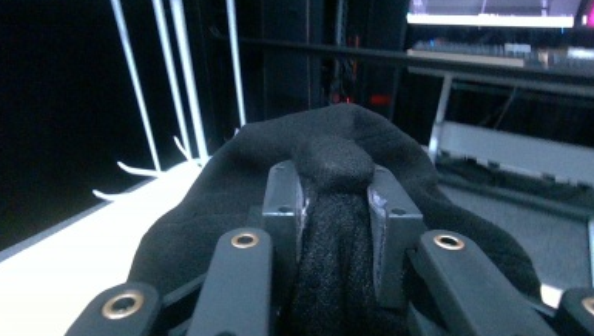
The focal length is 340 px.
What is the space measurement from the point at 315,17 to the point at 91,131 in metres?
1.063

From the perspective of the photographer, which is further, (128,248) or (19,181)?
(19,181)

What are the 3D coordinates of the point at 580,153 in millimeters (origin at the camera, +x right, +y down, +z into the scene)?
(1222, -63, 1443)

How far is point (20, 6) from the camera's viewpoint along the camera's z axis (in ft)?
3.301

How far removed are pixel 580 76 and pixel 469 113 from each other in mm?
887

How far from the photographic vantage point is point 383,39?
1.884m

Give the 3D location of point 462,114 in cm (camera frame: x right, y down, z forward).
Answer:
(86.2, -27.7, 175.7)

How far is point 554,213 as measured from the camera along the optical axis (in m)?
1.649

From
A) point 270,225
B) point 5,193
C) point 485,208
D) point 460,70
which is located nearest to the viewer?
point 270,225

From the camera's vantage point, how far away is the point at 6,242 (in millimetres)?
1255

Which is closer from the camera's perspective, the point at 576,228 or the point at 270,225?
the point at 270,225

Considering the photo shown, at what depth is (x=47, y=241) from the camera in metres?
0.576

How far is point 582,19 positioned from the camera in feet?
3.917

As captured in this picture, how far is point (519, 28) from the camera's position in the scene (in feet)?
4.215

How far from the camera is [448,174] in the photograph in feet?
6.381

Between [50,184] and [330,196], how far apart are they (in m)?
1.540

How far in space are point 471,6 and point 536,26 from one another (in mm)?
243

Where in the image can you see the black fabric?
(330, 167)
